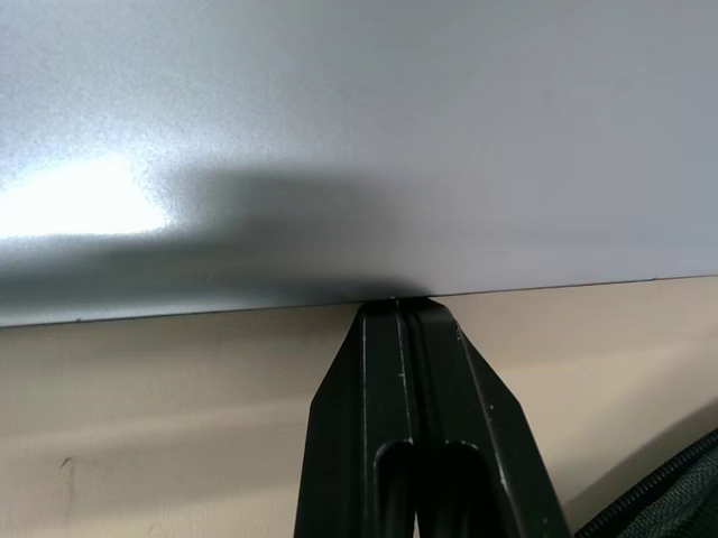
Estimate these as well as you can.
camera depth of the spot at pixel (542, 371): 11 centimeters
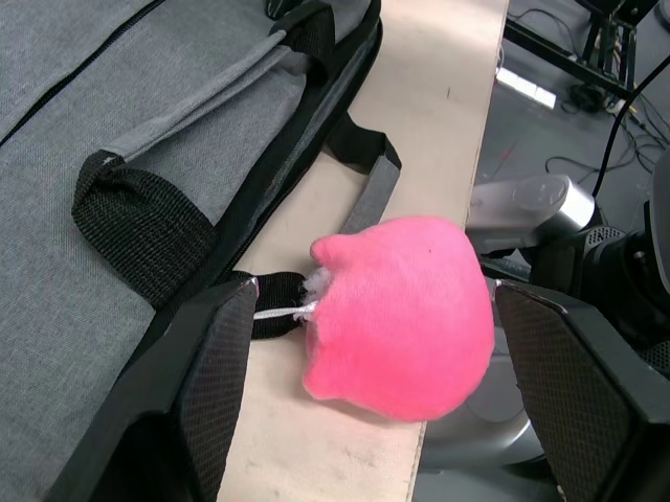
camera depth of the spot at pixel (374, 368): 15 centimeters
